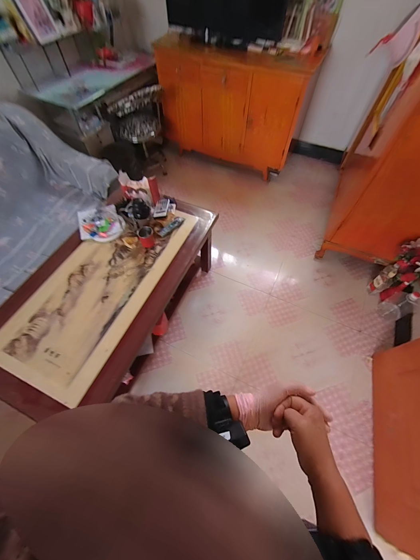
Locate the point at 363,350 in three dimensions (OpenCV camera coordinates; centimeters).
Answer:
(87.7, 40.2, 130.9)

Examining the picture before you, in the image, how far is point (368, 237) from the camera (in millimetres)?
1349

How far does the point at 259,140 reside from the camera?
174.1cm

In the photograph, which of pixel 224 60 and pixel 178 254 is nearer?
pixel 178 254

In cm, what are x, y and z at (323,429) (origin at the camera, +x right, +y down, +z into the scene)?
(17.2, 22.6, 34.8)

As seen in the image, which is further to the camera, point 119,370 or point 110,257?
point 110,257

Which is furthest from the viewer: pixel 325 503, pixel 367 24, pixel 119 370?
pixel 367 24

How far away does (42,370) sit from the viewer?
0.838 metres

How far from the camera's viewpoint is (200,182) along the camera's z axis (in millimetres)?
1983

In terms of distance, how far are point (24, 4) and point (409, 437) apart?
278.5 cm

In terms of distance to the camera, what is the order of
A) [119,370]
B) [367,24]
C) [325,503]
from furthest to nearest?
[367,24], [119,370], [325,503]

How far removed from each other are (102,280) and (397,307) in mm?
1627

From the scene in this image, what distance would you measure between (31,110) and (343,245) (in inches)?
80.99

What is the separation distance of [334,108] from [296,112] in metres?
0.526

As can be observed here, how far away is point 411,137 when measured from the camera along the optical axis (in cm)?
96.1

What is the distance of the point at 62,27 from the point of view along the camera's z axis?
1387 mm

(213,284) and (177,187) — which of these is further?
(177,187)

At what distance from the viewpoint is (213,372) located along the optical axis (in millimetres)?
1261

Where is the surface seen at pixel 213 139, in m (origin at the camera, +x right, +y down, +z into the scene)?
(0.028, -1.158, 1.891)

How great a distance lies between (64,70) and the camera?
1508 millimetres

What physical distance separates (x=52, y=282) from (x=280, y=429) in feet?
3.463

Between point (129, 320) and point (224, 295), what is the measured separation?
701 mm

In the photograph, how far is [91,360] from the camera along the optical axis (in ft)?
2.843
